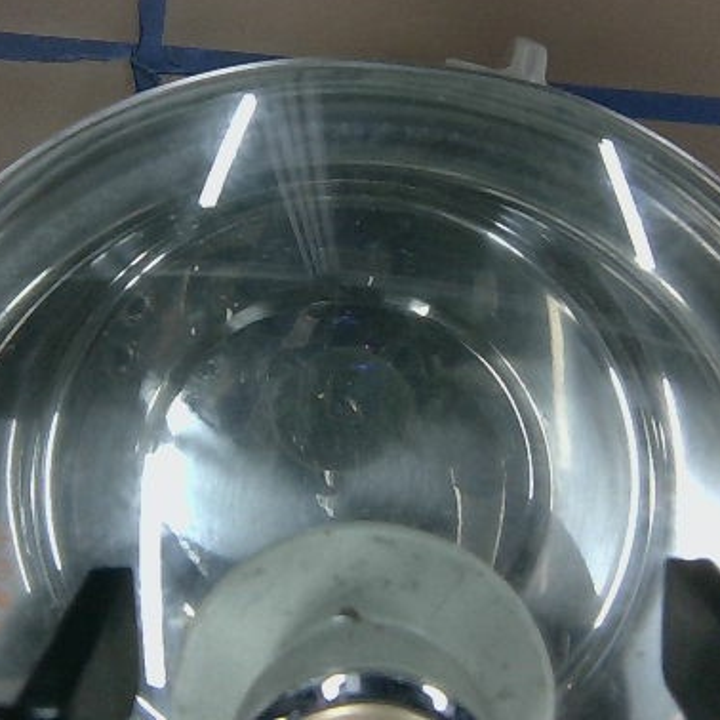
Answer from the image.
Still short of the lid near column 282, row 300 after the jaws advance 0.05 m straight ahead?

Yes

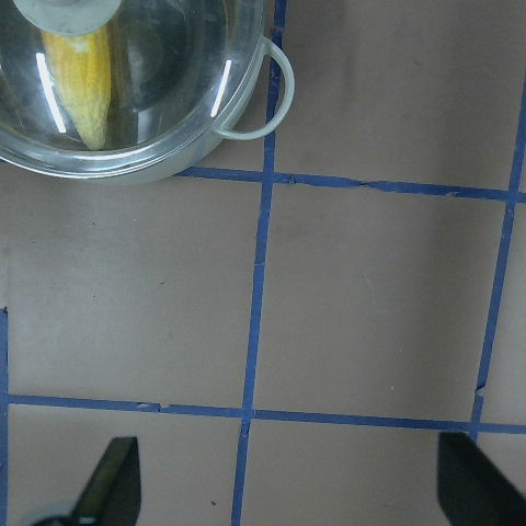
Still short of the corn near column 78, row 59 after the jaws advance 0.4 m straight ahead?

No

